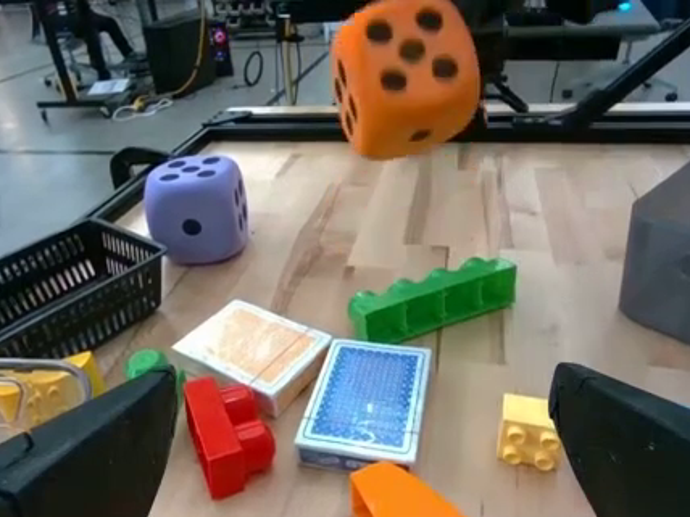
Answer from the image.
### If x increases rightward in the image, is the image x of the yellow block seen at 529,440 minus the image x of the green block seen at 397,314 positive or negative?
Positive.

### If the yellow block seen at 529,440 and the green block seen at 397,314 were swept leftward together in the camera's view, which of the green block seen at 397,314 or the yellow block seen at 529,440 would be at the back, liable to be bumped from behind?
The yellow block.

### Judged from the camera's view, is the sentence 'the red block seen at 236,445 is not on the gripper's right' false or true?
True.

